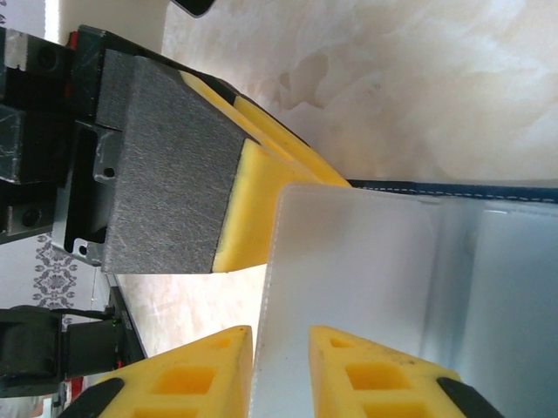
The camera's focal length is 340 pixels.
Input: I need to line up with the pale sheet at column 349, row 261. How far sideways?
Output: Roughly 2.0cm to the right for the pale sheet at column 349, row 261.
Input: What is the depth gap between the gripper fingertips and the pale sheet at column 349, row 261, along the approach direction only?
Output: Something like 1.7cm.
